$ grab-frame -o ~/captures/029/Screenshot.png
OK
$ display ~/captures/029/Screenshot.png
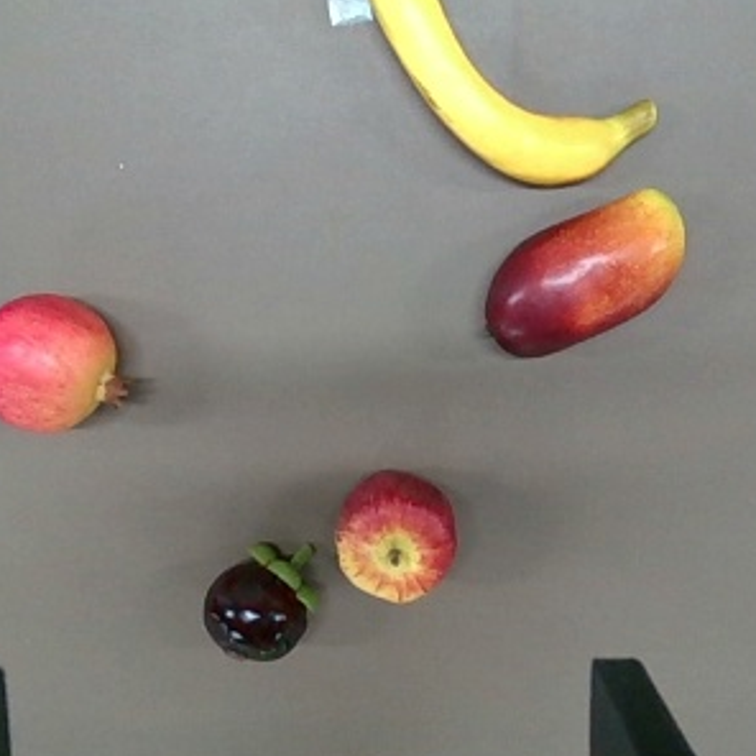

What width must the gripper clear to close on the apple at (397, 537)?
7 centimetres
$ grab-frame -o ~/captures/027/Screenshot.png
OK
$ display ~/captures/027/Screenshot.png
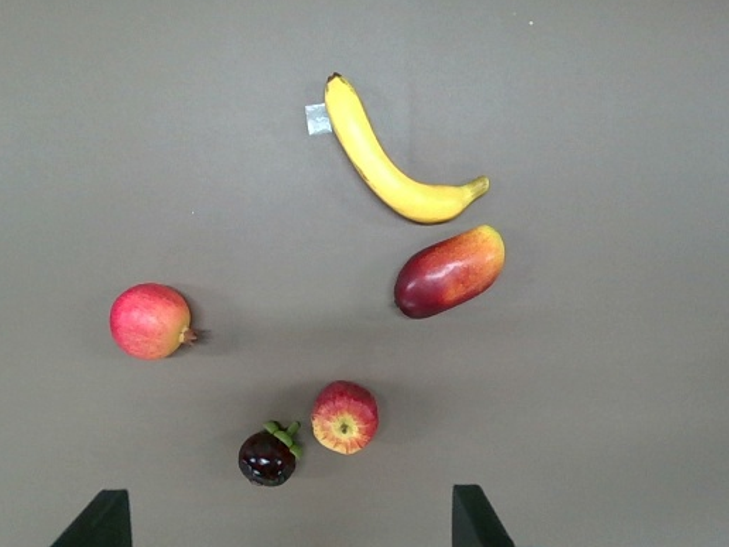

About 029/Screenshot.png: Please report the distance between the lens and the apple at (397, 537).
55 centimetres
